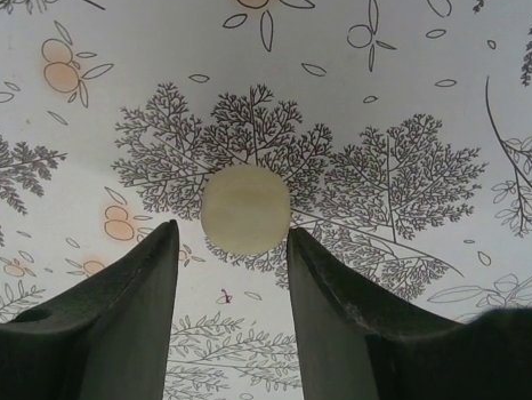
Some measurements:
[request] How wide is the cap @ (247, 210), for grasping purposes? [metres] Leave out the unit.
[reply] 0.029
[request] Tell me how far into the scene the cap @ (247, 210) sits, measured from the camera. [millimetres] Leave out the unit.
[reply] 140
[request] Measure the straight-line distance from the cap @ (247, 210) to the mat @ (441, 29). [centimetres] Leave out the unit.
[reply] 7.5
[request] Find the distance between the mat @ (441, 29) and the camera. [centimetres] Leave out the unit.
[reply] 12.0
